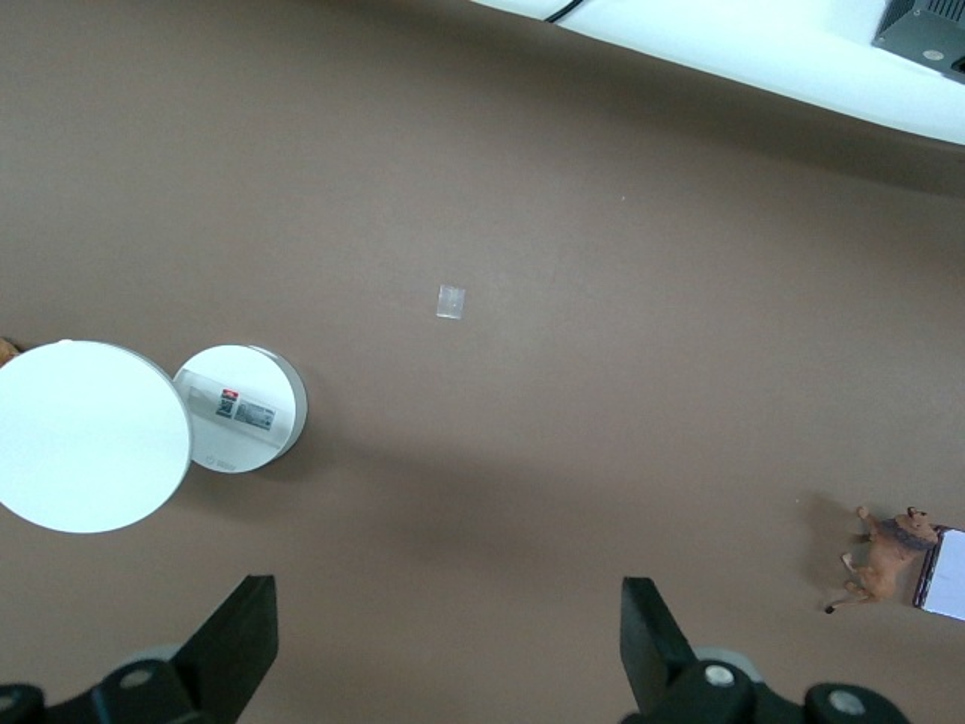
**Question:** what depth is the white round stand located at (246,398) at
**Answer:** Approx. 53.2 cm.

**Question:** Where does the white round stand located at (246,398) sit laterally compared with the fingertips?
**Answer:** Left 21.0 cm.

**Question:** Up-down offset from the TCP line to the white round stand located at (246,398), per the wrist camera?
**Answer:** Up 0.2 cm.

